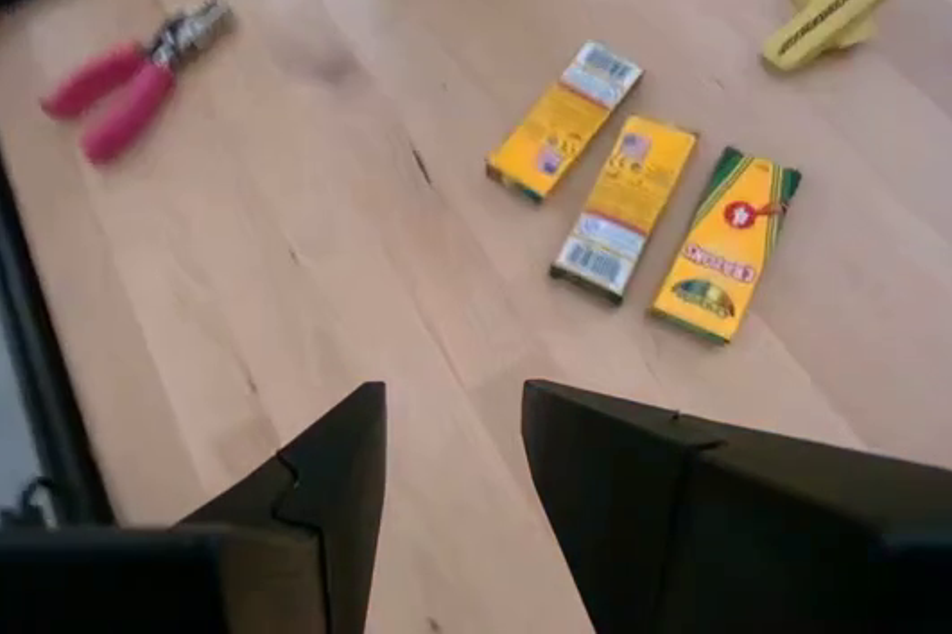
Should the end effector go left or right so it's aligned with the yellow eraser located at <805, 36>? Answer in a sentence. From the hand's current position, the yellow eraser located at <805, 36> is to the right.
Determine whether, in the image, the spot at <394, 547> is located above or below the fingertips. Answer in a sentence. The spot at <394, 547> appears below the fingertips in the image.
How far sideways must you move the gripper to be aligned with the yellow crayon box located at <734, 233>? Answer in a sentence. Lining my fingers up with the yellow crayon box located at <734, 233> takes a sideways move of 14.9 centimetres right.
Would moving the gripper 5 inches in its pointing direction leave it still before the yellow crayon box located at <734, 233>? Yes
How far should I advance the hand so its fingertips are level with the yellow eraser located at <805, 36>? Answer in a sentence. Looking down the gripper's axis, the fingertips are behind the yellow eraser located at <805, 36> by 24.4 centimetres.
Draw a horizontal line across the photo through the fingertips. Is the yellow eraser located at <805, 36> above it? Yes.
